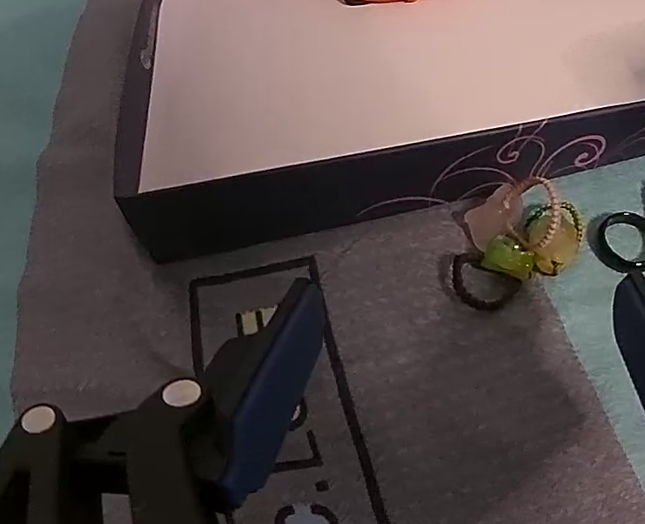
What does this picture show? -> The picture shows a gripper positioned over a grey printed cloth, near a dark decorated box and a small group of colourful rings.
Is the distance from the camera to the point at column 171, row 413 smaller than the distance from the camera to the point at column 78, row 251? -> Yes.
Which one is farther, camera-wise: the dark blue box at column 376, row 187 or the grey printed mat at column 463, row 457? -> The dark blue box.
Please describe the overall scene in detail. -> A dark box with a pale interior and pink swirl decoration on its side rests on a grey cloth printed with black outlines, which lies over a teal surface. Several rings, including beaded ones and some with pink, green and yellowish pieces, are gathered beside the box. Parts of a black and blue gripper extend into the lower left and right edges of the view.
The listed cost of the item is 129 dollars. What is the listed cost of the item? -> The listed cost of the item is 129 dollars.
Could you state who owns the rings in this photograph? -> The photograph does not indicate who owns the rings.
Camera-to-point at column 438, row 505 range, in centimeters? Round it. Say it as you would aloud. -> Twelve centimetres.
Depth ordering question: the point at column 203, row 437 in front of the point at column 419, row 216 relative to the camera? -> Yes.
